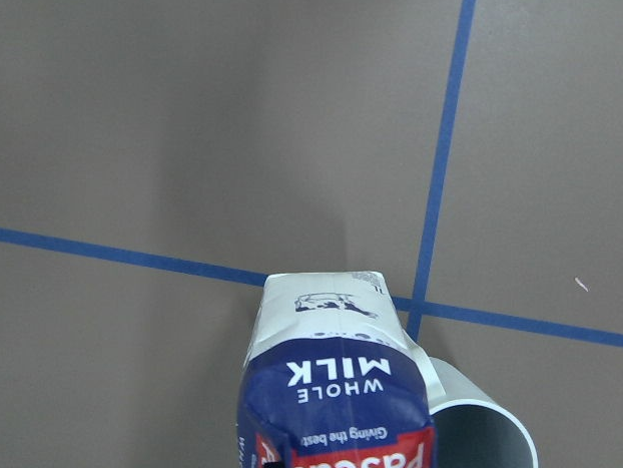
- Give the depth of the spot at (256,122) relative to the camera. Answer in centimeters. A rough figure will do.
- 35cm or so.
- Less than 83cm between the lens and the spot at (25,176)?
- yes
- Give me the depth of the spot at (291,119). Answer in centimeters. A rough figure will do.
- I'd say 35cm.
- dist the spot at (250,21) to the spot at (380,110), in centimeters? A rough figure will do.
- About 12cm, straight-line.
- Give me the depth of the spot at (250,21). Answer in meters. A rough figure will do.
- Somewhere near 0.35m.
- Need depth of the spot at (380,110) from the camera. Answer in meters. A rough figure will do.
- 0.35m or so.
